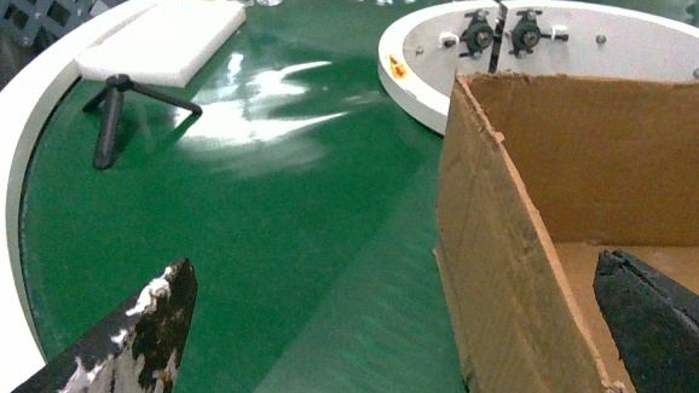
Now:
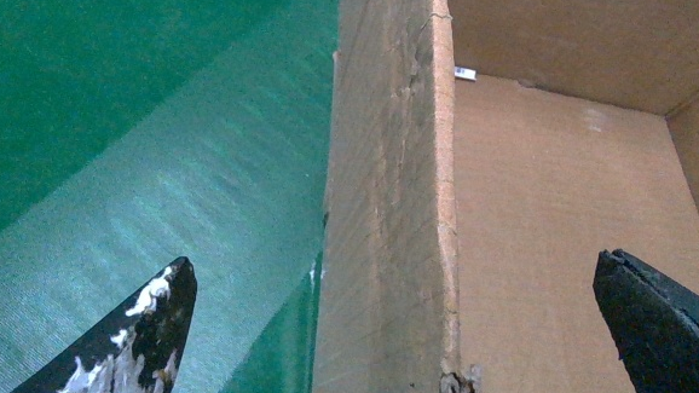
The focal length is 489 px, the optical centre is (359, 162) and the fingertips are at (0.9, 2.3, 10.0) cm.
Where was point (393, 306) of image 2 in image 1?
[561, 384]
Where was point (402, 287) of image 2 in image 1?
[563, 366]
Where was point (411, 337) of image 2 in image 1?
[580, 387]
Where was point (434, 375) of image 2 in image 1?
out of view
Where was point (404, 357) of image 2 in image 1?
out of view
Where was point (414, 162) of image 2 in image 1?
[545, 294]
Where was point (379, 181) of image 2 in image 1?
[520, 320]
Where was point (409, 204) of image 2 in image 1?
[550, 319]
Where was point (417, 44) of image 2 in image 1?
[523, 229]
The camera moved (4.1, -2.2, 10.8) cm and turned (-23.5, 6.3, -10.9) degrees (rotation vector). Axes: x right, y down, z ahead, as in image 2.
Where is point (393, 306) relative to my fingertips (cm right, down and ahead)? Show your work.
Match in image 1: (561, 384)
Lens distortion: small
With the camera's turn undone = (561, 384) rotated by (23.5, -6.3, 10.9) degrees = (462, 192)
Disparity in y = 192 - 306 = -114 px
Pixels from centre = 192 - 162 = 30 px
Depth = (focal length * move down - pixels from centre * move ahead) / disparity = (489 * (-2.2) - 30 * 10.8) / (-114) = (-1075.8 - 324) / (-114) = -1399.8 / (-114) = 12.3 cm
Right of the camera = (x - centre x) * depth / focal length = (393 - 359) * 12.3 / 489 = 0.9 cm
Down from the camera = (y - centre y) * depth / focal length = (306 - 162) * 12.3 / 489 = 3.6 cm
From the fingertips = (right, down, depth) - fingertips = (0.9, 3.6, 12.3) - (0.9, 2.3, 10.0) = (0.0, 1.3, 2.3) cm
Between the fingers? no
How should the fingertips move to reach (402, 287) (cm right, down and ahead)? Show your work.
Match in image 1: (563, 366)
Lens distortion: small
With the camera's turn undone = (563, 366) rotated by (23.5, -6.3, 10.9) degrees = (469, 178)
Disparity in y = 178 - 287 = -109 px
Pixels from centre = 178 - 162 = 16 px
Depth = (focal length * move down - pixels from centre * move ahead) / disparity = (489 * (-2.2) - 16 * 10.8) / (-109) = (-1075.8 - 172.8) / (-109) = -1248.6 / (-109) = 11.5 cm
Right of the camera = (x - centre x) * depth / focal length = (402 - 359) * 11.5 / 489 = 1.0 cm
Down from the camera = (y - centre y) * depth / focal length = (287 - 162) * 11.5 / 489 = 2.9 cm
From the fingertips = (right, down, depth) - fingertips = (1.0, 2.9, 11.5) - (0.9, 2.3, 10.0) = (0.1, 0.6, 1.5) cm
Between the fingers? maybe
